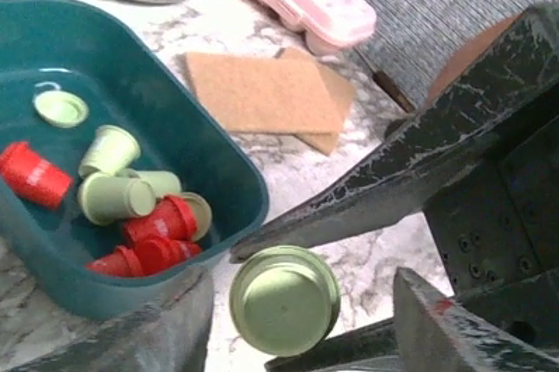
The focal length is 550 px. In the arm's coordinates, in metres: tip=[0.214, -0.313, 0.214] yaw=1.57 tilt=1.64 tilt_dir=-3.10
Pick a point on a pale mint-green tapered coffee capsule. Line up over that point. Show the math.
Pale mint-green tapered coffee capsule: at (107, 198)
Spot straight below the gripper: (285, 277)
Error right in the image ≈ -0.050 m
Error up in the image ≈ 0.163 m
Image right, in the arm's axes = (cos(yaw), sin(yaw)) = (cos(1.57), sin(1.57)) = (0.001, 1.000)
Image up, in the arm's axes = (-sin(yaw), cos(yaw)) = (-1.000, 0.001)
Move = error right · image right + error up · image up = -0.050 · (0.001, 1.000) + 0.163 · (-1.000, 0.001) = (-0.163, -0.050) m
Goal = tip + move = (0.214, -0.313) + (-0.163, -0.050) = (0.051, -0.363) m
Length of the move = √((-0.163)² + (-0.050)²) = 0.170 m
Lined up before moving (within 0.02 m)? 0.170 ≥ 0.02, so no
